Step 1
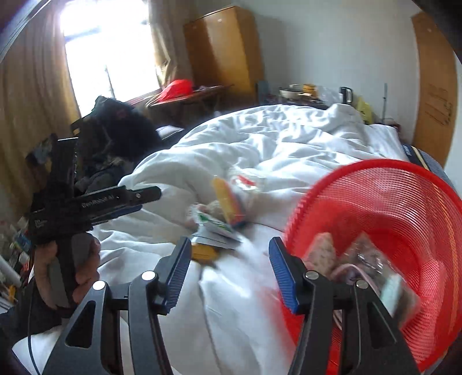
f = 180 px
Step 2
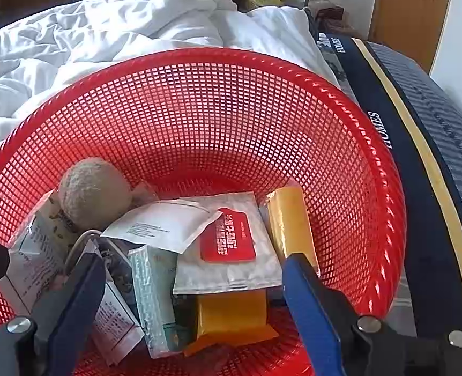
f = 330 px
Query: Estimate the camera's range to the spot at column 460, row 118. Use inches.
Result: 34.7 inches
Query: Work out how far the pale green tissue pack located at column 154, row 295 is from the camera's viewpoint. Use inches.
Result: 8.2 inches
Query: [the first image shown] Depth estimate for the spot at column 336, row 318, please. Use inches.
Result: 5.8 inches
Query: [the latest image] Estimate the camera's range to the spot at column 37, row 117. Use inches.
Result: 11.0 inches
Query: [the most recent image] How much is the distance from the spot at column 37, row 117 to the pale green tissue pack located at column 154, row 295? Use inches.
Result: 8.3 inches
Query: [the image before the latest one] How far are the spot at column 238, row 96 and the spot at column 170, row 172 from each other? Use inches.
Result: 81.9 inches
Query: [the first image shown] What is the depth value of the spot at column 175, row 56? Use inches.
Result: 65.9 inches
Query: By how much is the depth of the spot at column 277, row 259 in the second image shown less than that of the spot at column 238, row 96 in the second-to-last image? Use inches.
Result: 72.2 inches
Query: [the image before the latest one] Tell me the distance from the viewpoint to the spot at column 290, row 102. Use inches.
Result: 68.7 inches
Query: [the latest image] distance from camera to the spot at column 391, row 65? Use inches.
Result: 44.2 inches
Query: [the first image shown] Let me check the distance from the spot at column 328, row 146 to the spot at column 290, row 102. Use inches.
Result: 58.3 inches
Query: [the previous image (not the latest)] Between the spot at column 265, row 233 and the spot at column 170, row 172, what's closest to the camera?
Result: the spot at column 265, row 233
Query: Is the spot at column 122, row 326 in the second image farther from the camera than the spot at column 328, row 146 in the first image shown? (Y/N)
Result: N
